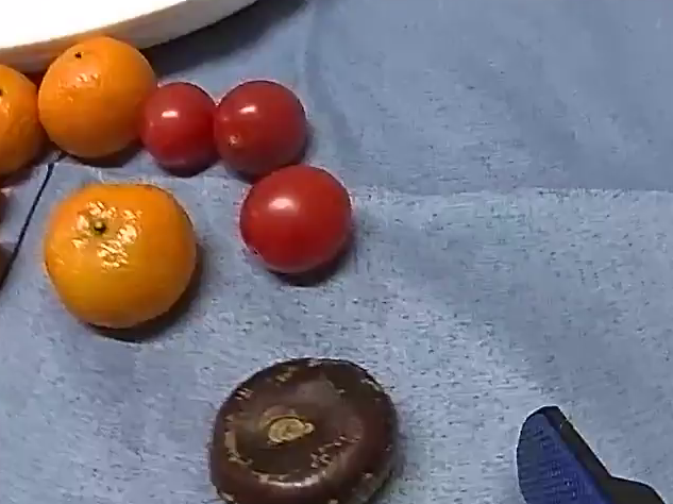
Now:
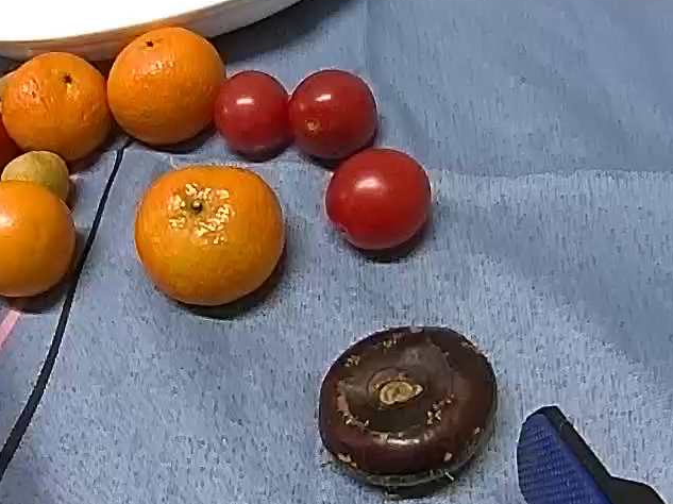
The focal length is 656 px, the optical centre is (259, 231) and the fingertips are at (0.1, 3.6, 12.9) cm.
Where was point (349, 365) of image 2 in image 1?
[241, 398]
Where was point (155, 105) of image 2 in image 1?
[79, 119]
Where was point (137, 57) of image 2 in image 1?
[65, 70]
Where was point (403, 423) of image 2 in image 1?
[286, 465]
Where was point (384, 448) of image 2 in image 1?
[266, 489]
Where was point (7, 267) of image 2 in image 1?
out of view
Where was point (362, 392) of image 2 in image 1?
[250, 429]
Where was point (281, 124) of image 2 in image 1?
[205, 138]
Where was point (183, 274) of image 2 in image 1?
[84, 297]
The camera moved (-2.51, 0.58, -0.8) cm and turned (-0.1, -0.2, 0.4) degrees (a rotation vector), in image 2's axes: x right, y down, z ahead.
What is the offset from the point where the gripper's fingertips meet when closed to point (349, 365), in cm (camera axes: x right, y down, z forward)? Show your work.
In image 1: (241, 398)
Lens distortion: small
Without the rotation = (241, 398) rotated by (0.1, 0.2, -0.4) degrees = (244, 397)
Disparity in x = 244 - 349 = -105 px
Pixels from centre = 244 - 259 = -15 px
Depth = (focal length * move right - pixels from centre * move ahead) / disparity = (656 * (-2.51) - (-15) * (-0.8)) / (-105) = (-1646.56 - 12) / (-105) = -1658.56 / (-105) = 15.8 cm
Right of the camera = (x - centre x) * depth / focal length = (349 - 259) * 15.8 / 656 = 2.2 cm
Down from the camera = (y - centre y) * depth / focal length = (365 - 231) * 15.8 / 656 = 3.2 cm
Offset = (right, down, depth) - fingertips = (2.2, 3.2, 15.8) - (0.1, 3.6, 12.9) = (2.1, -0.4, 2.9) cm
Between the fingers? no
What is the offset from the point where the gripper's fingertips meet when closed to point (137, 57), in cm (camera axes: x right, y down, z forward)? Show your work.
In image 1: (65, 70)
Lens distortion: too large to triangulate
Estimated depth ~ 23.0 cm
Right of the camera ~ -4.4 cm
Down from the camera ~ -6.3 cm
Offset = (right, down, depth) - fingertips = (-4.4, -6.3, 23.0) - (0.1, 3.6, 12.9) = (-4.5, -9.9, 10.1) cm
Between the fingers? no
